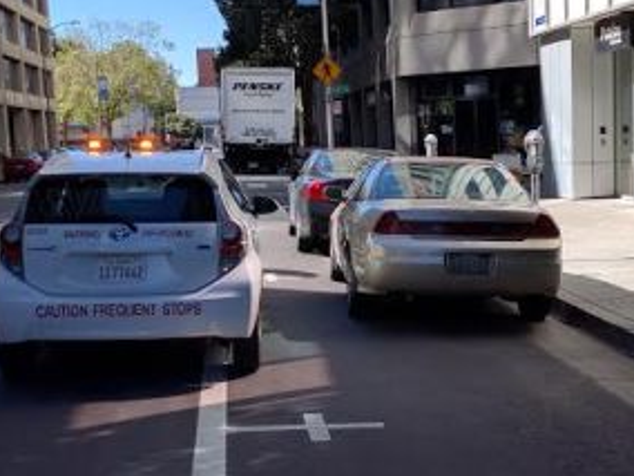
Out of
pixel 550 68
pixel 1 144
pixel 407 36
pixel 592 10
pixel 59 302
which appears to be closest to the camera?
pixel 59 302

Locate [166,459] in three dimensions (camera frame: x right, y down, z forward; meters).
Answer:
(-0.79, 1.17, 6.57)

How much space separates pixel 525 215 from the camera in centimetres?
1053

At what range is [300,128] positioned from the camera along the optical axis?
66131mm

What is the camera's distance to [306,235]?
18.0m

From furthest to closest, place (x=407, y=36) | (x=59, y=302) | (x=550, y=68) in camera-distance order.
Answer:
(x=407, y=36) → (x=550, y=68) → (x=59, y=302)

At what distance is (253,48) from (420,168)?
46035 mm

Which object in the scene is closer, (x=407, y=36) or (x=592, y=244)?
(x=592, y=244)

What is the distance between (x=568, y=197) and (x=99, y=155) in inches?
692

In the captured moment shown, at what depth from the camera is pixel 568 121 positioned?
2527 centimetres

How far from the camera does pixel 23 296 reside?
8365 mm

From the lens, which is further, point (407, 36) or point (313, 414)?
point (407, 36)

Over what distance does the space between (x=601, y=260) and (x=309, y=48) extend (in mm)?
40977

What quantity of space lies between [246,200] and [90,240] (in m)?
2.45

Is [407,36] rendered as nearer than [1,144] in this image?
Yes

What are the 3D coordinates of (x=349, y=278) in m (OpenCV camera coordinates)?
(0.31, 0.38, 11.64)

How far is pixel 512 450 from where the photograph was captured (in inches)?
264

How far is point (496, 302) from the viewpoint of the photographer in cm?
1254

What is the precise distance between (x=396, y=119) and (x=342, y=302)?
3083 cm

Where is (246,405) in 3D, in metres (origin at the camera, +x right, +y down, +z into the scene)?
(-0.44, 1.06, 7.85)

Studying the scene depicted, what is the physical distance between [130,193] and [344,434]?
8.64ft

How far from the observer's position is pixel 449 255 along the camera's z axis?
10.4 meters

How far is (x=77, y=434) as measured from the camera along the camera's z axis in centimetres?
715
